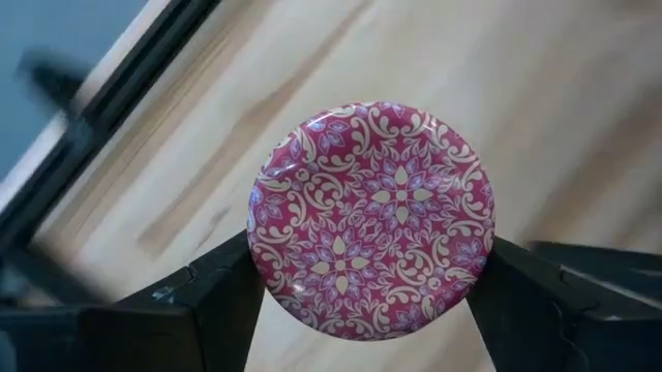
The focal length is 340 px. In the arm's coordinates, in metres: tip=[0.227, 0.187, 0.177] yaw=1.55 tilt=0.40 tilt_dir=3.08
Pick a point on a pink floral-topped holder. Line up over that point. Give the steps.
Pink floral-topped holder: at (370, 216)
Where the gripper would land: (364, 247)
Gap right in the image ≈ -0.002 m
Gap up in the image ≈ 0.011 m
Image right, in the arm's axes = (cos(yaw), sin(yaw)) = (cos(1.55), sin(1.55)) = (0.021, 1.000)
Image up, in the arm's axes = (-sin(yaw), cos(yaw)) = (-1.000, 0.021)
Move = gap right × image right + gap up × image up = -0.002 × (0.021, 1.000) + 0.011 × (-1.000, 0.021) = (-0.011, -0.002) m
Target = tip + move = (0.227, 0.187) + (-0.011, -0.002) = (0.216, 0.185) m
Distance to move = √((-0.011)² + (-0.002)²) = 0.011 m
Lined up before moving (within 0.02 m)? 0.011 < 0.02, so yes
